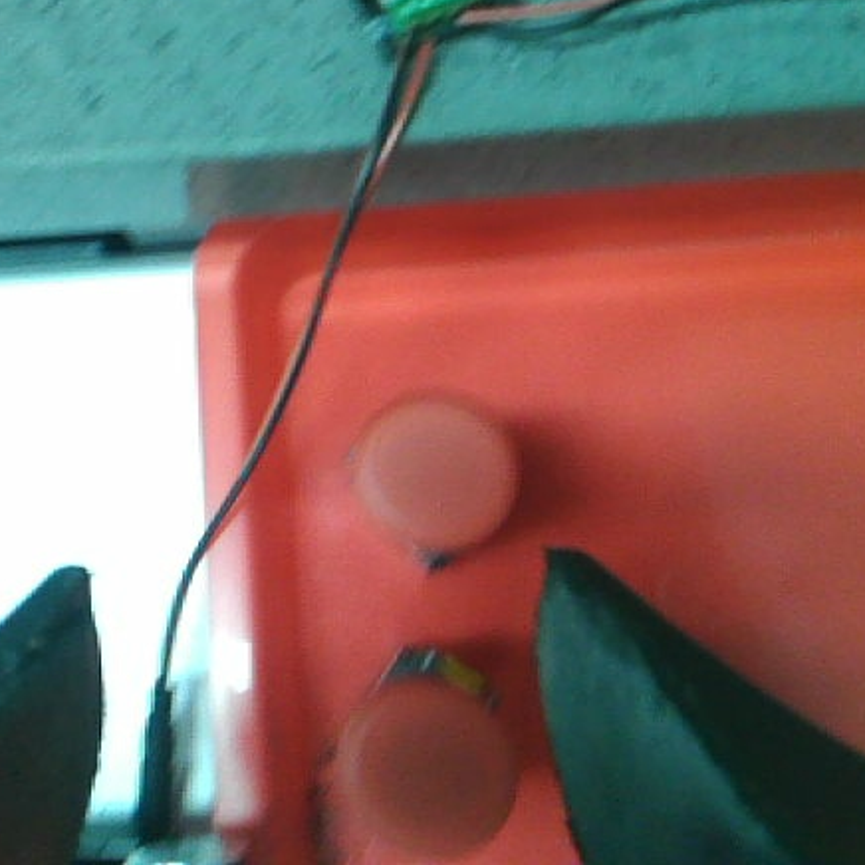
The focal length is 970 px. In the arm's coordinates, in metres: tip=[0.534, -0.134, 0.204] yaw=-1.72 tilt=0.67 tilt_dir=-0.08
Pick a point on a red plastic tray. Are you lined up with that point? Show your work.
Red plastic tray: at (711, 360)
Where the gripper would land if lowered straight down: (366, 660)
Error right in the image ~ 0.107 m
Error up in the image ~ 0.087 m
Image right, in the arm's axes = (cos(yaw), sin(yaw)) = (cos(-1.72), sin(-1.72)) = (-0.149, -0.989)
Image up, in the arm's axes = (-sin(yaw), cos(yaw)) = (0.989, -0.149)
Move = error right * image right + error up * image up = 0.107 * (-0.149, -0.989) + 0.087 * (0.989, -0.149) = (0.070, -0.119) m
Goal = tip + move = (0.534, -0.134) + (0.070, -0.119) = (0.604, -0.253) m
Length of the move = sqrt(0.070**2 + (-0.119)**2) = 0.138 m
Lined up (within 0.02 m)? 0.138 >= 0.02, so no
